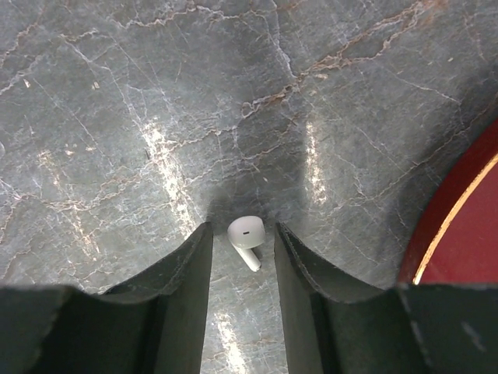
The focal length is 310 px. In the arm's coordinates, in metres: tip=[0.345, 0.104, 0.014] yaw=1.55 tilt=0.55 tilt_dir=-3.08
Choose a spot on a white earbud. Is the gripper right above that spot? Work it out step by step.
White earbud: pixel (246, 230)
Going straight down, the gripper lands at: (243, 230)
Offset right in the image ~ 0.001 m
Offset up in the image ~ 0.001 m
Image right, in the arm's axes = (cos(yaw), sin(yaw)) = (cos(1.55), sin(1.55)) = (0.021, 1.000)
Image up, in the arm's axes = (-sin(yaw), cos(yaw)) = (-1.000, 0.021)
Move = offset right * image right + offset up * image up = 0.001 * (0.021, 1.000) + 0.001 * (-1.000, 0.021) = (-0.001, 0.001) m
New position = tip + move = (0.345, 0.104) + (-0.001, 0.001) = (0.344, 0.105) m
Length of the move = sqrt((-0.001)**2 + 0.001**2) = 0.001 m
Lined up (within 0.02 m)? 0.001 < 0.02, so yes
